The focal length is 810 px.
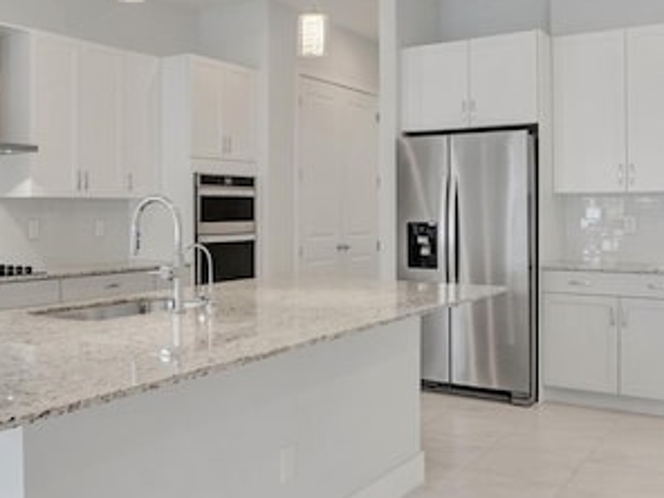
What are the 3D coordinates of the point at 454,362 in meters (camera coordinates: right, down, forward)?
(0.78, 0.73, 5.49)

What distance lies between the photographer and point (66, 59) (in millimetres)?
4732

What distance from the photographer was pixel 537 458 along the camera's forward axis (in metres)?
4.14

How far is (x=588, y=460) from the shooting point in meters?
4.15

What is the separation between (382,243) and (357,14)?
210 centimetres

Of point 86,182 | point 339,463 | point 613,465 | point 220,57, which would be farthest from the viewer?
point 220,57

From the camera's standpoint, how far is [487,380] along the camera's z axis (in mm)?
5379

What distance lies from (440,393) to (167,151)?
2.45 m

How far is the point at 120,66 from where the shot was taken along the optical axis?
5.15 m

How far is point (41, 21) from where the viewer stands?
497 centimetres

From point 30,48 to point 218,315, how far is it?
2.65 metres

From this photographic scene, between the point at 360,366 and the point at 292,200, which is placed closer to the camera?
the point at 360,366

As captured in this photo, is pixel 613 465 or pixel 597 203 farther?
pixel 597 203

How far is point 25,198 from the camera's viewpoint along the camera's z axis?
4710 millimetres

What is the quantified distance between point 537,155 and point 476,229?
593mm

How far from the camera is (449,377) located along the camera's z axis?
18.1 feet

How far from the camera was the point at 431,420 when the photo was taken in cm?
481

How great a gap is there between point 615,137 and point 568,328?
1.21m

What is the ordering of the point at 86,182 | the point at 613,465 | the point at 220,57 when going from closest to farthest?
the point at 613,465
the point at 86,182
the point at 220,57

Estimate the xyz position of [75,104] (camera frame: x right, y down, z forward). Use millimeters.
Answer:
(-1583, -892, 4805)

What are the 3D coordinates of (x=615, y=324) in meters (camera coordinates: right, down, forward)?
(1.65, 0.43, 5.08)

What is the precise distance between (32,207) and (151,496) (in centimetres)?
325

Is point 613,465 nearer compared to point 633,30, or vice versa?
point 613,465
